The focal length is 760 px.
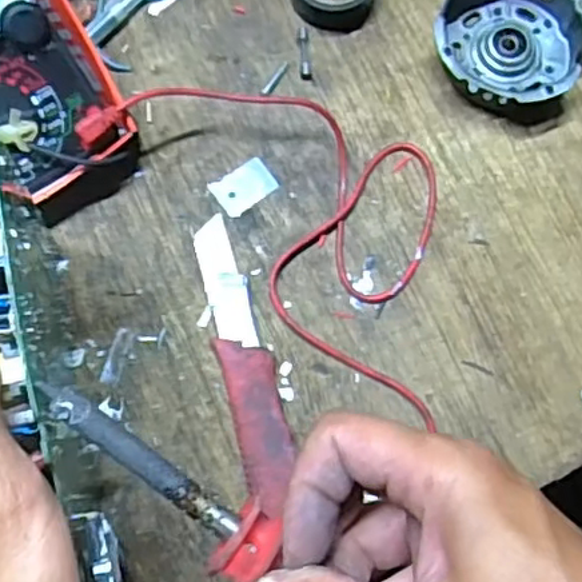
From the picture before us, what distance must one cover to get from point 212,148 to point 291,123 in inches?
1.83

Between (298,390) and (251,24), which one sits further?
(251,24)

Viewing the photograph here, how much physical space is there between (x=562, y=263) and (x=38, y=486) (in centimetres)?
29.4

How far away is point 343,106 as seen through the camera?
42.7cm

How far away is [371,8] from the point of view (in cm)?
43.9

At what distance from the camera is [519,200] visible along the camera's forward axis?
412mm

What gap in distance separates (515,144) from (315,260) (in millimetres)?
133

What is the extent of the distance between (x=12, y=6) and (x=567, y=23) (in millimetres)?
295

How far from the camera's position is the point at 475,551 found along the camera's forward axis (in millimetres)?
213

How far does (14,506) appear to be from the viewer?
218 mm

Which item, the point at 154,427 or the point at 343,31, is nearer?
the point at 154,427

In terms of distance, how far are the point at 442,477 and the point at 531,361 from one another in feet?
0.624

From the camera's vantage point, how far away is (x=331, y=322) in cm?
39.9

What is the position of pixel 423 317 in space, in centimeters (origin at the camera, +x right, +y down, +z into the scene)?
(7.1, 1.4, 40.0)

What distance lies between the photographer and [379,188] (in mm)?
414

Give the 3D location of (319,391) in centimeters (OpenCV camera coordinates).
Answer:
(1.5, 5.2, 39.2)

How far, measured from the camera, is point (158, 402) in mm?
390

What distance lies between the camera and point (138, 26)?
1.437 ft

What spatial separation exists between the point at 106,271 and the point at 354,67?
0.596 ft

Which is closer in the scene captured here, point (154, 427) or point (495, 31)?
point (154, 427)

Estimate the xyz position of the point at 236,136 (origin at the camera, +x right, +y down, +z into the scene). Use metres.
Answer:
(-0.030, -0.087, 0.423)
